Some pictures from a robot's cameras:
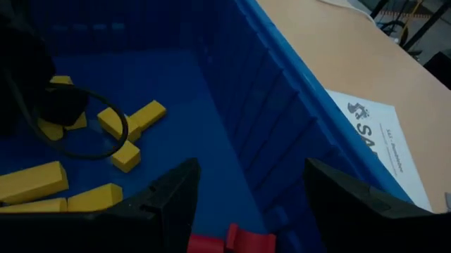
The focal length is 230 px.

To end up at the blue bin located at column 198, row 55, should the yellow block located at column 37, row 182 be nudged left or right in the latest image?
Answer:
Right.
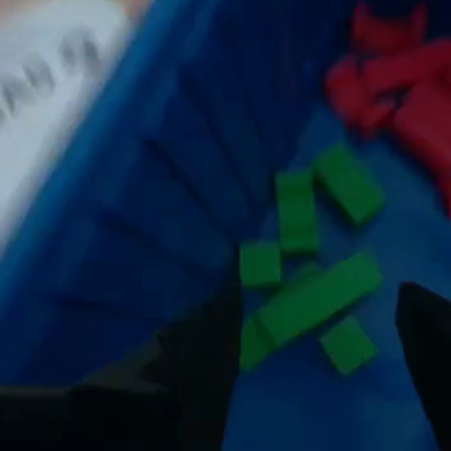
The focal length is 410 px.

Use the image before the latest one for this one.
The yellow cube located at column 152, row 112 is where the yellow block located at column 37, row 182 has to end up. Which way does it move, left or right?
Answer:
Right.
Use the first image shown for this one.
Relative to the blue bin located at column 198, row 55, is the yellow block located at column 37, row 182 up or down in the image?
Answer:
Down.
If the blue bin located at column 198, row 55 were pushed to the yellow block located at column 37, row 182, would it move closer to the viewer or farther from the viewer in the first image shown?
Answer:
Closer.
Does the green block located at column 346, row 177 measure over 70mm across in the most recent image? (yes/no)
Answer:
No.
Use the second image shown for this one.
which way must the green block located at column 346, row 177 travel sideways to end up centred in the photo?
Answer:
Left.
